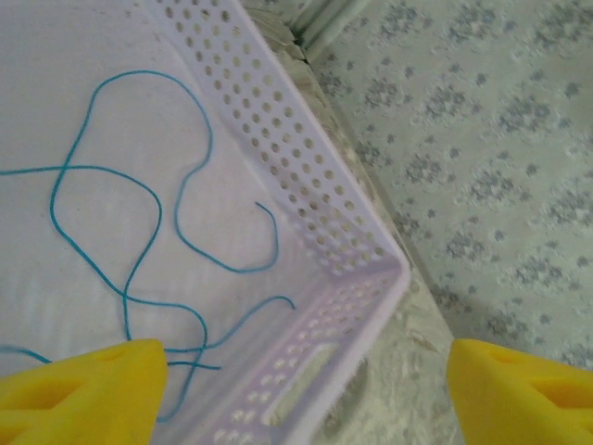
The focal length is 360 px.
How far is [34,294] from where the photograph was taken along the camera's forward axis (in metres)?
0.20

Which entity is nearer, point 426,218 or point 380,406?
point 380,406

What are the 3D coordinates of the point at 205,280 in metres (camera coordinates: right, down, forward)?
(-0.069, 0.041, 0.263)

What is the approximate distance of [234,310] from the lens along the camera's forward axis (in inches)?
10.61

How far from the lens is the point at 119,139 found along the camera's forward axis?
0.848 feet

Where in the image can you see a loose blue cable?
[208, 139]

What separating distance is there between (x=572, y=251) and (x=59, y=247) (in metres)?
0.48

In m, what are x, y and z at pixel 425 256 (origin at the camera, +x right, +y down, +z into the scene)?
(0.178, 0.047, 0.517)

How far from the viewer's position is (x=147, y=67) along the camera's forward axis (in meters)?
0.29

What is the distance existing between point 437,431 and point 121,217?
0.36 m

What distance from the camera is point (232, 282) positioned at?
0.28m

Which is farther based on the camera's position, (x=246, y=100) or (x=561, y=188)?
(x=561, y=188)

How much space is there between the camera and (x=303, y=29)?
19.47 inches

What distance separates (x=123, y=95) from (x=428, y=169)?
0.36 metres

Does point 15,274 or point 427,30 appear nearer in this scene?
point 15,274

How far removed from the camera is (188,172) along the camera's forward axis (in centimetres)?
28.4

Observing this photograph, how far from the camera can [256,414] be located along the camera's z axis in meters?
0.21

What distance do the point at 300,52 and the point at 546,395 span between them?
48.2cm
